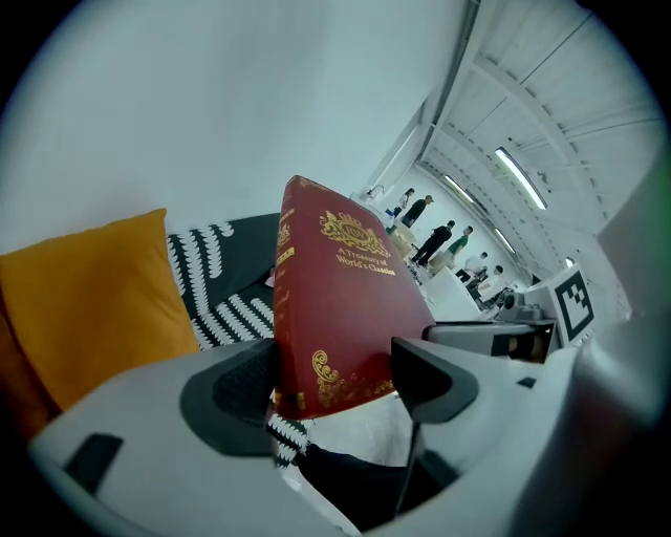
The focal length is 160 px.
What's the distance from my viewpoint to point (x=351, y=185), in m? 1.313 m.
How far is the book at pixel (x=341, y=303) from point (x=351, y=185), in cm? 142.2 cm.
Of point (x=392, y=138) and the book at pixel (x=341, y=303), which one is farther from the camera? Point (x=392, y=138).
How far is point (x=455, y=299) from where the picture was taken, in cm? 254.8 cm.
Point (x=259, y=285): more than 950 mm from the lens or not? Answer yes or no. No.
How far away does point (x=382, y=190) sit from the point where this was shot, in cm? 179.0 cm.
